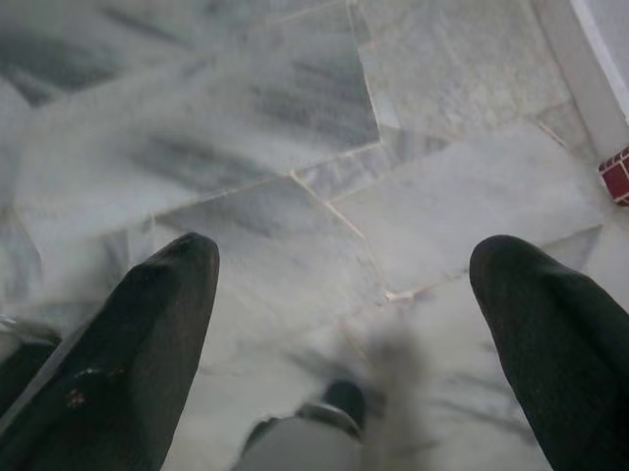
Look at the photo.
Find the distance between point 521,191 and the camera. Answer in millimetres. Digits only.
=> 645
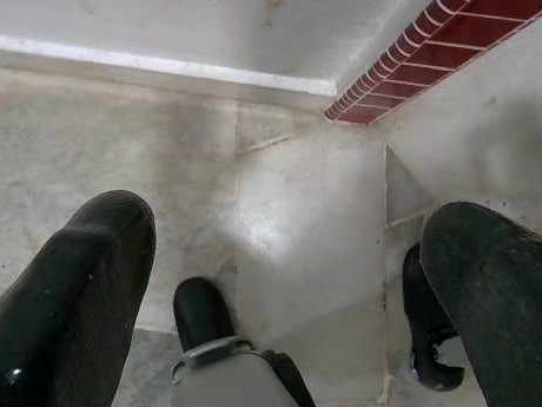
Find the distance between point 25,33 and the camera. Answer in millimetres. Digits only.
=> 526
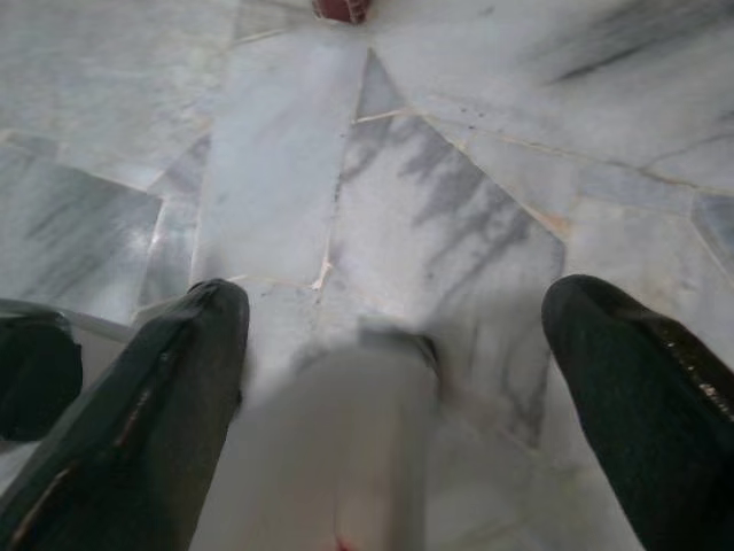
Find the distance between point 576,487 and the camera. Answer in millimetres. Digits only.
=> 561
